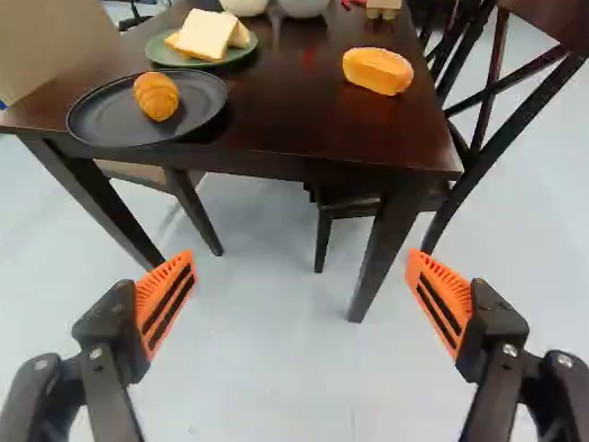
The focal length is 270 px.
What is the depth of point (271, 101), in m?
0.482
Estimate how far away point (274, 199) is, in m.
1.268
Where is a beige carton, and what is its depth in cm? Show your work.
Location: (383, 1)
Edges: (367, 0), (403, 3)
Apparent span = √((403 − 367)² + (3 − 0)²) = 36 px
Physical span ≈ 10.1 cm
Distance = focal length × physical span / apparent span = 270 × 10.1 / 36 = 75.8 cm
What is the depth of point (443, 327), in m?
0.136
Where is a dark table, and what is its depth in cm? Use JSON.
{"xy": [290, 109], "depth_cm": 46.5}
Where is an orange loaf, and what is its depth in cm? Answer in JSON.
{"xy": [379, 71], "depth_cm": 47.2}
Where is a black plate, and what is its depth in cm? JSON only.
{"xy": [201, 109], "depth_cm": 45.4}
